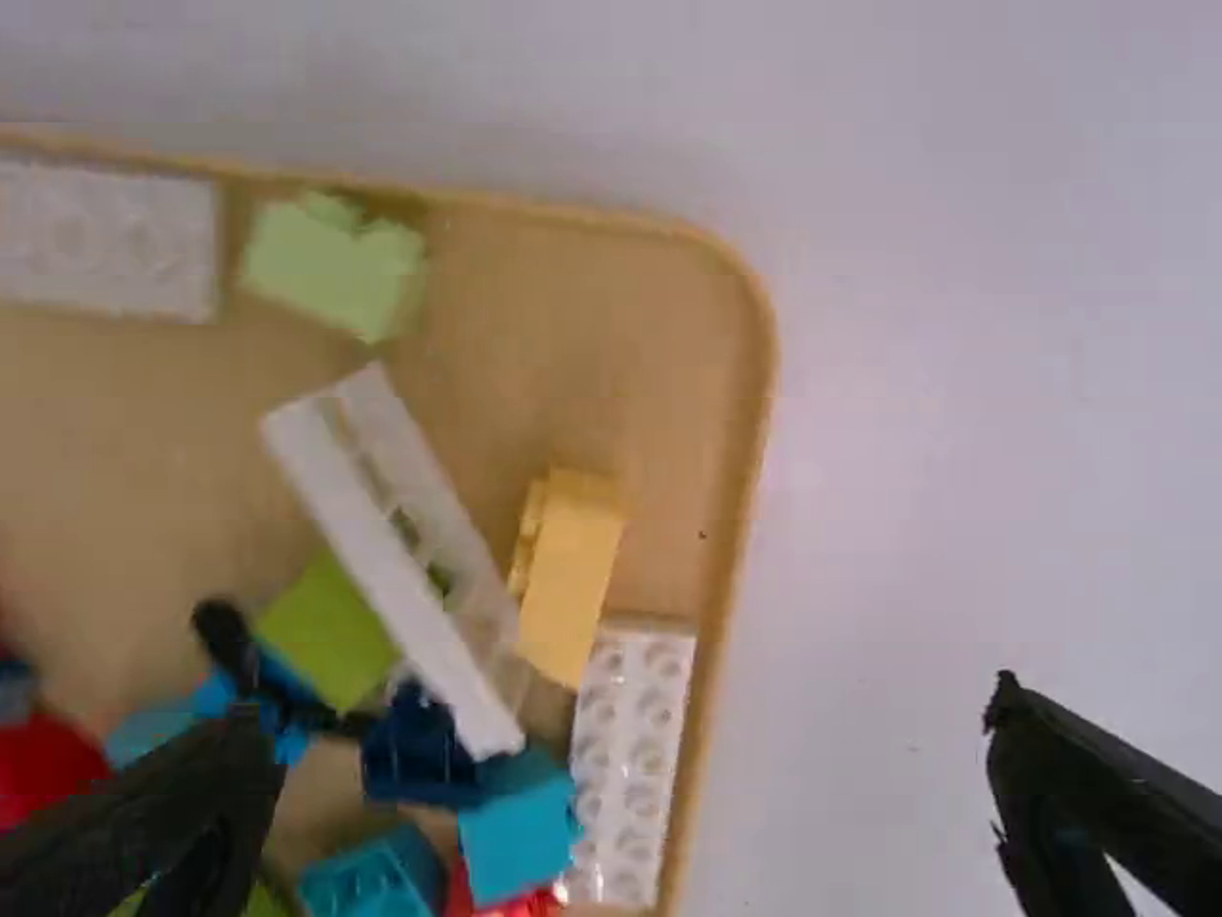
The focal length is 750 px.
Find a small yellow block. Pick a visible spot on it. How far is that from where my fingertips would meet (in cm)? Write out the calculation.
Where the fingertips would meet: pixel (631, 736), depth ≈ 9.5 cm
Small yellow block: pixel (575, 511), depth ≈ 18.0 cm
Forward = object depth - fingertip depth = 18.0 - 9.5 = 8.5 cm
Right of the fingertips ≈ -1.3 cm
Down from the fingertips ≈ -2.4 cm
Straight-line distance = √(forward² + right² + down²) = √(8.5² + (-1.3)² + (-2.4)²) = 8.9 cm
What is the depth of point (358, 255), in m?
0.163
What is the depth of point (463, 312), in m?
0.196
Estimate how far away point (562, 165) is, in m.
0.190
